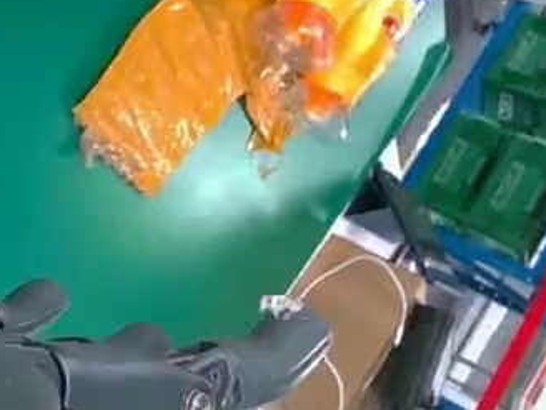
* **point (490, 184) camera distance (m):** 2.56
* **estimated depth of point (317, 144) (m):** 0.72
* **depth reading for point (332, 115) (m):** 0.57
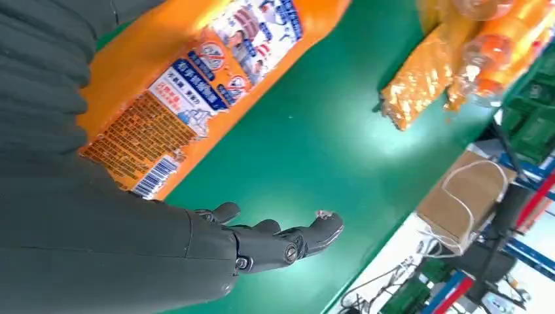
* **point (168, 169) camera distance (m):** 0.16
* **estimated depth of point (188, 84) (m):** 0.14
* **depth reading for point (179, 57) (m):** 0.14
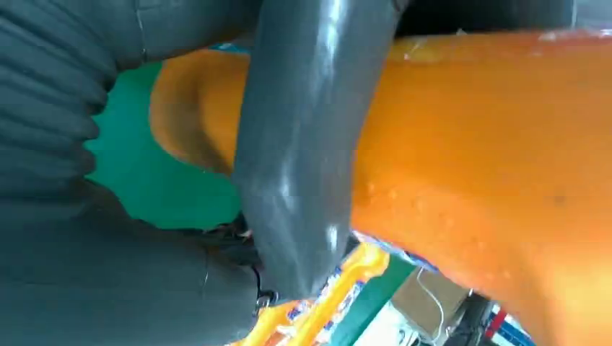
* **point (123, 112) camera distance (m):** 0.21
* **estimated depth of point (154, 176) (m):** 0.25
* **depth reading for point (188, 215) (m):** 0.28
